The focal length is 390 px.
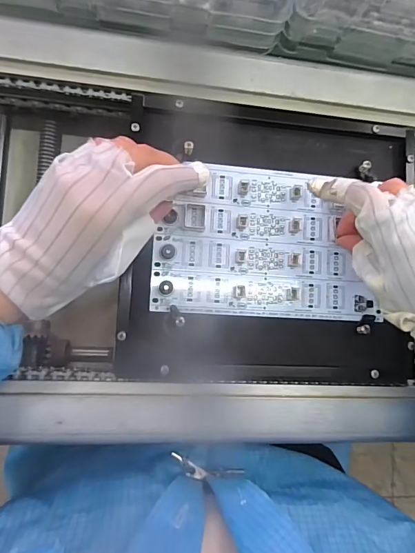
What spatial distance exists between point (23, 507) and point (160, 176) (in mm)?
247

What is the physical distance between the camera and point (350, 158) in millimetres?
361

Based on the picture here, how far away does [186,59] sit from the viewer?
1.101ft

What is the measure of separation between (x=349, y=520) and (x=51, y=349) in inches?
11.10

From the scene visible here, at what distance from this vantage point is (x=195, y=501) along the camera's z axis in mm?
279

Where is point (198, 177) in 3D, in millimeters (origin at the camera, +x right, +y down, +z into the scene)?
(-6, -67, 266)

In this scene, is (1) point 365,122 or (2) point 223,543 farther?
(1) point 365,122

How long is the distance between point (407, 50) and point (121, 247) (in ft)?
1.019

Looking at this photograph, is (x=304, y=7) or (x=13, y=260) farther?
(x=304, y=7)

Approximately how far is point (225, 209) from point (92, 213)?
0.464 ft

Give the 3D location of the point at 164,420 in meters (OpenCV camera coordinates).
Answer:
(-0.035, 0.117, 0.316)

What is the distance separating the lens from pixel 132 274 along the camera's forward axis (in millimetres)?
318

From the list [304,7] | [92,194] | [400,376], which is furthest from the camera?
[400,376]

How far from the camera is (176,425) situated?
31.8 cm

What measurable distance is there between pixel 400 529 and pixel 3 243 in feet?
1.070

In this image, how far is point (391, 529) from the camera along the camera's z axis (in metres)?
0.269

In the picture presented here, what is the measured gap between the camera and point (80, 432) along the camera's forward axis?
0.297 metres

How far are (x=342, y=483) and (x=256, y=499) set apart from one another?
0.104 meters

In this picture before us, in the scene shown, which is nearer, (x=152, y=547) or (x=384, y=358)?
(x=152, y=547)

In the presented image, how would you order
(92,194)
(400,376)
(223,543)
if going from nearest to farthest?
(92,194), (223,543), (400,376)

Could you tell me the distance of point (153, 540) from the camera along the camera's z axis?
0.769 feet

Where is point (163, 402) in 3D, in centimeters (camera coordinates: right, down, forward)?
(-3.6, 10.2, 31.8)

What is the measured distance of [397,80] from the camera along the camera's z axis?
36.9cm
